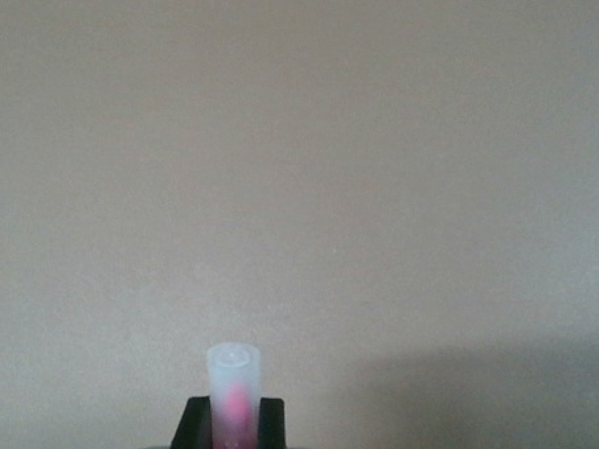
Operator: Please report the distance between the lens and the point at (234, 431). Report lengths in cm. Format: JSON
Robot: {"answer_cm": 13.7}
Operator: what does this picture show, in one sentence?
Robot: A cloudy, see-through cylinder with a pink interior sits between two black pieces in front of a bare greyish surface.
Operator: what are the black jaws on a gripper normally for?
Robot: gripping and holding objects
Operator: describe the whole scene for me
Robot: A translucent, whitish cylinder with something pink inside stands upright at the bottom of the frame, left of center, with black parts on either side of it. Behind it is a plain grey-beige surface that fills most of the view. A soft shadow falls across the lower right.
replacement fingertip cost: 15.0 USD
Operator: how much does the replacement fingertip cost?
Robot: The replacement fingertip costs 15.0 USD.
